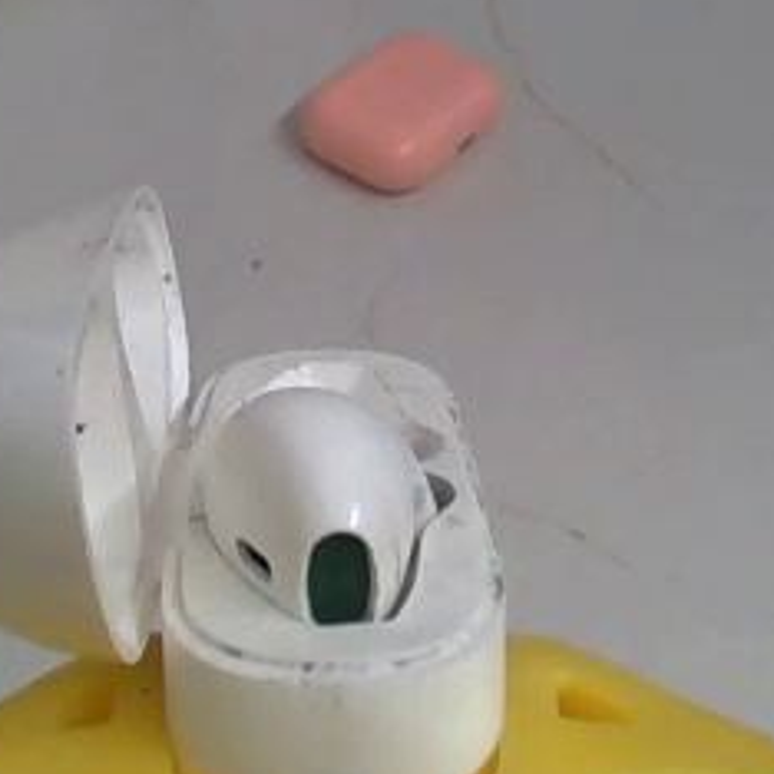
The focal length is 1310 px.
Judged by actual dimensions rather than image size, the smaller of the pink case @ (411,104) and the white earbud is the white earbud.
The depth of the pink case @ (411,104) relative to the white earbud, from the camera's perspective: farther.
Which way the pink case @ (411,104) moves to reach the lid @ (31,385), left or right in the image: left.
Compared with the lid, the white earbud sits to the right in the photo.
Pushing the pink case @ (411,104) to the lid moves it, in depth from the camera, closer
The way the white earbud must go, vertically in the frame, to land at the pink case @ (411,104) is up.
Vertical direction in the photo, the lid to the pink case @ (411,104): up.
